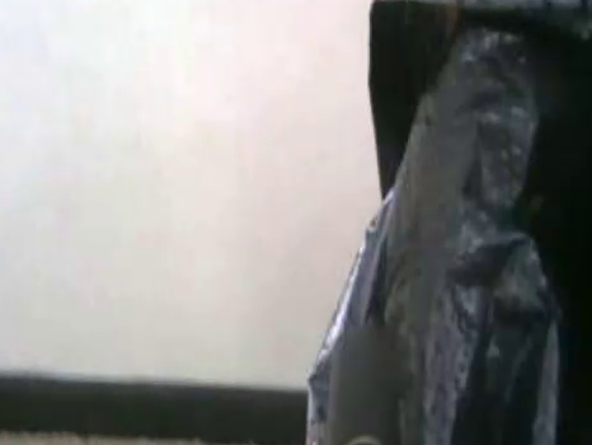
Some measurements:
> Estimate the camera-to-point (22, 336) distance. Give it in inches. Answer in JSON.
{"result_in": 21.0}
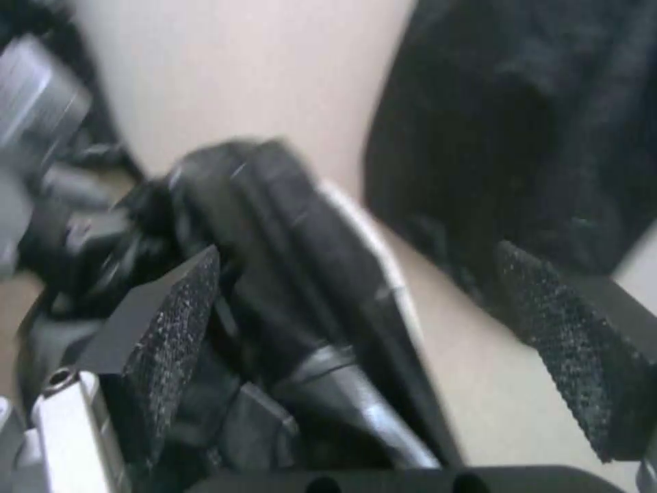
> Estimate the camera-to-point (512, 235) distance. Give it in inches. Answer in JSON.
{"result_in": 14.7}
